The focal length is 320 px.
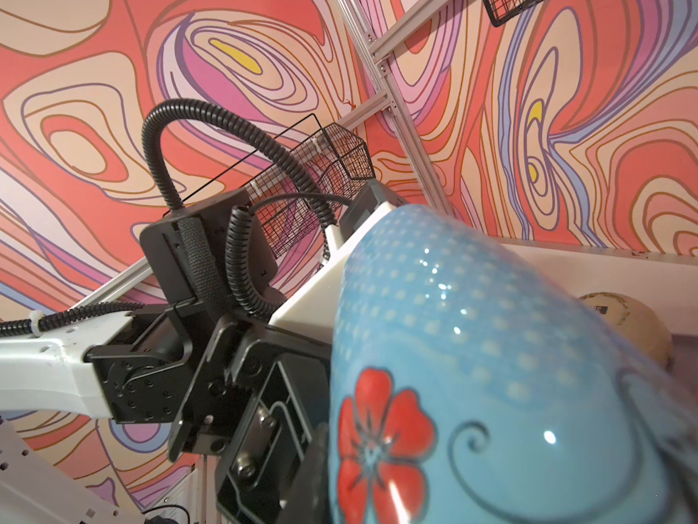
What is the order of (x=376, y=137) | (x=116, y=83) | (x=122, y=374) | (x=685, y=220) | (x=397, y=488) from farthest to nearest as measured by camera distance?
(x=376, y=137)
(x=116, y=83)
(x=685, y=220)
(x=122, y=374)
(x=397, y=488)

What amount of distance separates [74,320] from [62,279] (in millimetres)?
420

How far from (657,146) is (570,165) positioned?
115 mm

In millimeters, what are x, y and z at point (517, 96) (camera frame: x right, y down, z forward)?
(286, -263, 527)

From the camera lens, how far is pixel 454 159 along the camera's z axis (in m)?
0.731

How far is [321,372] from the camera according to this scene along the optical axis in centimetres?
13.5

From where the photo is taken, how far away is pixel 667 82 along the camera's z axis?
0.368m

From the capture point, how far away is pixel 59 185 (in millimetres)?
546

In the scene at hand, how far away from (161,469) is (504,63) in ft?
3.175

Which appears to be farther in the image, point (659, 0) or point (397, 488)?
point (659, 0)

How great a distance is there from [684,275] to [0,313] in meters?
1.034

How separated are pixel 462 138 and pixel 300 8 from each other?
0.426 metres

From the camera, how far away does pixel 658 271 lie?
43.5cm

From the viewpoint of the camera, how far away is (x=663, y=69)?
36.5cm

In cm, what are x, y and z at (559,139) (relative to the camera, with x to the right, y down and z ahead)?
(34.5, -18.8, 50.7)

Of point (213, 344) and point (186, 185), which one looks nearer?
point (213, 344)

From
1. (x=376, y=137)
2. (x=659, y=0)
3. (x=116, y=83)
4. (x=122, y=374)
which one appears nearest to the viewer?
(x=122, y=374)

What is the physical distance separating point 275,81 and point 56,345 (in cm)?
59.5

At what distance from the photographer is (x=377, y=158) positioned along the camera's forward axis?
0.771 metres

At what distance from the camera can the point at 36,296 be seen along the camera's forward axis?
0.555 m

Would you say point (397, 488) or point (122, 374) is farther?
point (122, 374)

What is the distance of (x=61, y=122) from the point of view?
535mm

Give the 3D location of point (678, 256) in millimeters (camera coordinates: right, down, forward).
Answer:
(481, -8, 452)
